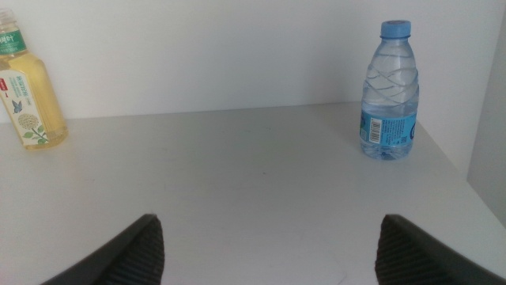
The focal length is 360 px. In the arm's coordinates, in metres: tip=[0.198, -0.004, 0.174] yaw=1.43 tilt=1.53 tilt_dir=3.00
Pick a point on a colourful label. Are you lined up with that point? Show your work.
Colourful label: pixel (387, 131)
Where the gripper would land if lowered straight down: below the image
Gap right in the image ≈ 0.143 m
Gap up in the image ≈ 0.299 m
Image right, in the arm's axes = (cos(yaw), sin(yaw)) = (cos(1.43), sin(1.43)) = (0.140, 0.990)
Image up, in the arm's axes = (-sin(yaw), cos(yaw)) = (-0.990, 0.140)
Move = gap right × image right + gap up × image up = 0.143 × (0.140, 0.990) + 0.299 × (-0.990, 0.140) = (-0.276, 0.183) m
New position = tip + move = (0.198, -0.004) + (-0.276, 0.183) = (-0.078, 0.179) m
Length of the move = √((-0.276)² + 0.183²) = 0.331 m
Lined up (within 0.02 m)? 0.331 ≥ 0.02, so no
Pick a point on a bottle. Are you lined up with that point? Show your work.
Bottle: pixel (390, 83)
Where the gripper would land if lowered straight down: below the image
Gap right in the image ≈ 0.147 m
Gap up in the image ≈ 0.304 m
Image right, in the arm's axes = (cos(yaw), sin(yaw)) = (cos(1.43), sin(1.43)) = (0.140, 0.990)
Image up, in the arm's axes = (-sin(yaw), cos(yaw)) = (-0.990, 0.140)
Move = gap right × image right + gap up × image up = 0.147 × (0.140, 0.990) + 0.304 × (-0.990, 0.140) = (-0.280, 0.188) m
New position = tip + move = (0.198, -0.004) + (-0.280, 0.188) = (-0.082, 0.184) m
Length of the move = √((-0.280)² + 0.188²) = 0.337 m
Lined up (within 0.02 m)? 0.337 ≥ 0.02, so no
